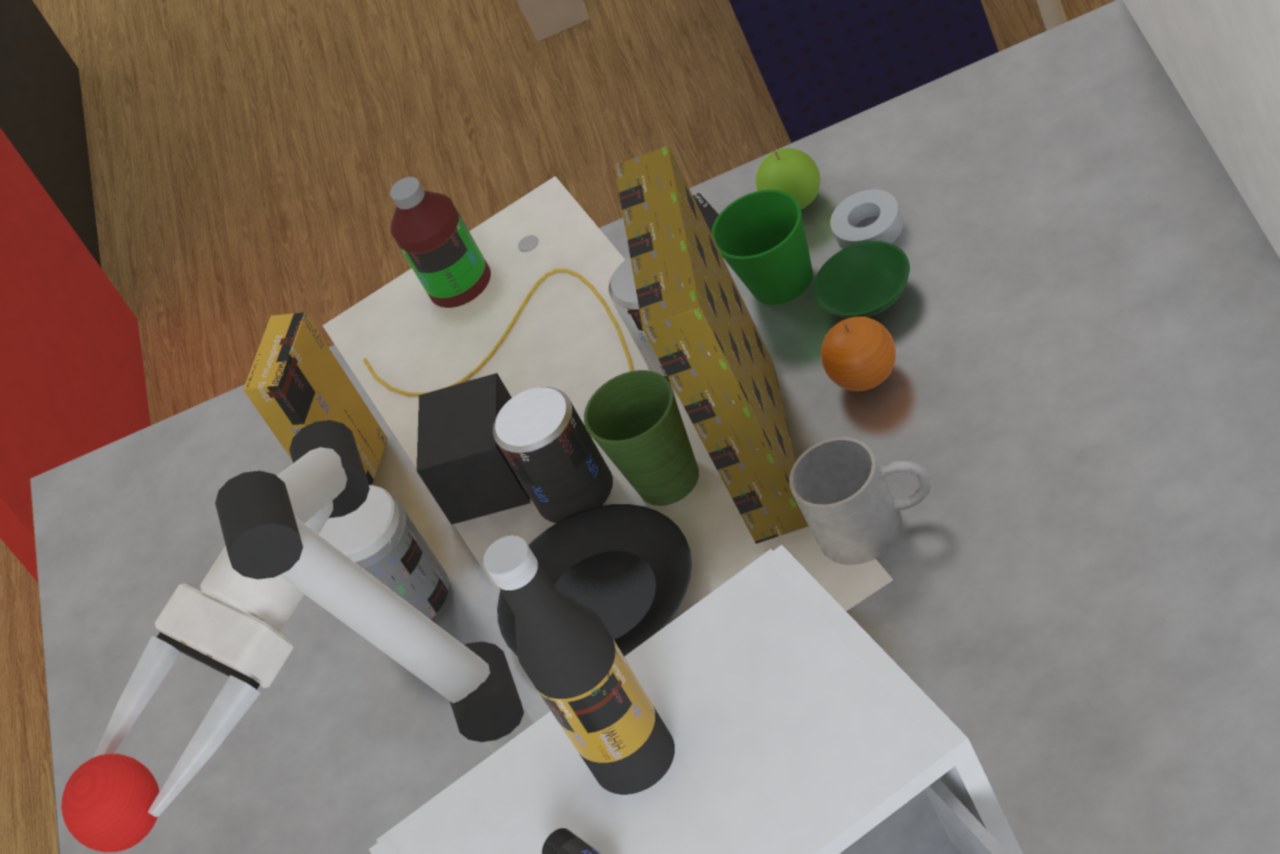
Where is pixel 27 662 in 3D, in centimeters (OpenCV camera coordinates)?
(-85.0, 32.7, 380.6)

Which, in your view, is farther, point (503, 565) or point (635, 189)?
point (635, 189)

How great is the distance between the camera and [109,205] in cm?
443.7

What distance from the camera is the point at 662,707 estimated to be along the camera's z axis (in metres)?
1.90

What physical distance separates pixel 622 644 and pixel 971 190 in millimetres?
560

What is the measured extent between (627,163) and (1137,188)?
0.49 m

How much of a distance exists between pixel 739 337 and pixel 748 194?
0.26 m

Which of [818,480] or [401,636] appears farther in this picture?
[818,480]

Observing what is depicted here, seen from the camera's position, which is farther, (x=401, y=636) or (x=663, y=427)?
(x=663, y=427)

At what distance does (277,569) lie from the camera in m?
1.98

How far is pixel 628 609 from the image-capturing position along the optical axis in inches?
92.22

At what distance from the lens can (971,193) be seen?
8.301ft

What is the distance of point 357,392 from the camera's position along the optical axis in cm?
254.9

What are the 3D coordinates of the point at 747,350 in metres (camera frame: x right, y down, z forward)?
(0.091, -0.065, 2.329)

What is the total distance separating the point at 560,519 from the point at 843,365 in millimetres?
286

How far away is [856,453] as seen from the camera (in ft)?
7.50

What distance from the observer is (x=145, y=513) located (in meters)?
2.65
